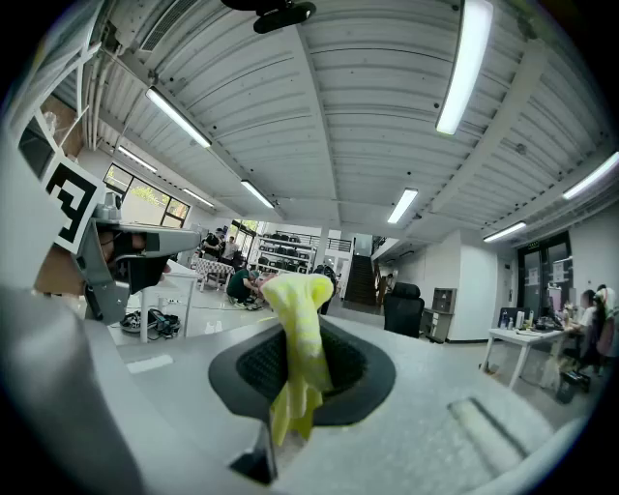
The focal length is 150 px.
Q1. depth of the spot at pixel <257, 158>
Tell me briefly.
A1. Depth: 8 ft.

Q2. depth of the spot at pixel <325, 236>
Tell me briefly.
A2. Depth: 15 ft.

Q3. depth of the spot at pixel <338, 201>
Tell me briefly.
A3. Depth: 10 ft.

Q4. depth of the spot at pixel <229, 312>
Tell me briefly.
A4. Depth: 8 ft.

